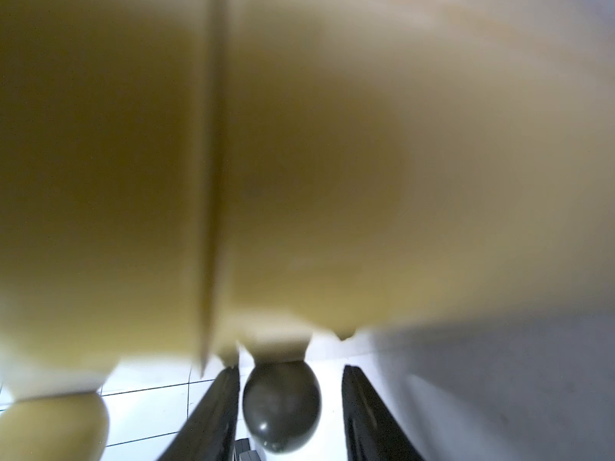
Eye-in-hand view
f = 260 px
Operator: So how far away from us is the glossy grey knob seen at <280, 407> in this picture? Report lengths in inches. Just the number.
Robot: 3.2
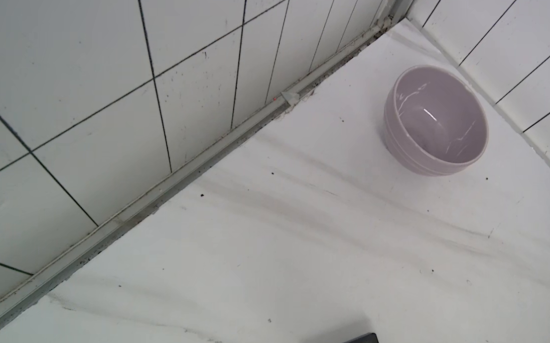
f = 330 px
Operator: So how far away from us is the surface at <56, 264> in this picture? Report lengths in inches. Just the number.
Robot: 11.7
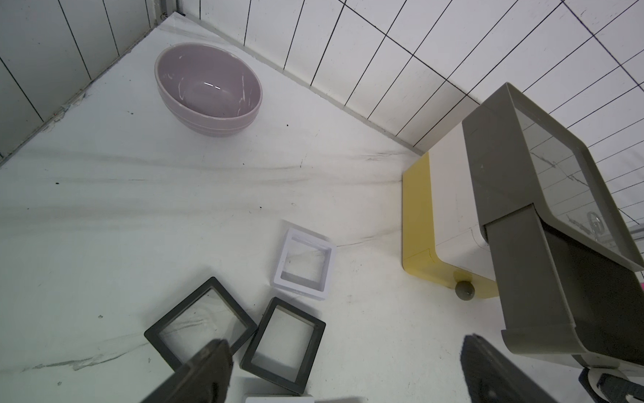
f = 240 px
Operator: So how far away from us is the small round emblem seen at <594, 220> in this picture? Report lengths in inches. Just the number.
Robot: 10.6
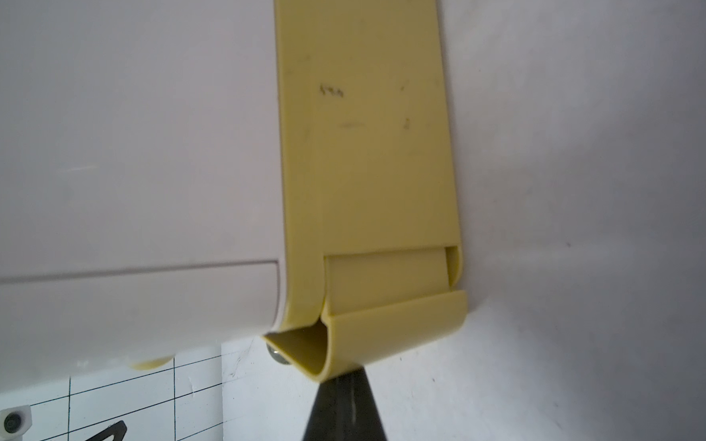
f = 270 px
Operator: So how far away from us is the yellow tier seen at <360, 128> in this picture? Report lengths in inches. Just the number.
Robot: 3.3
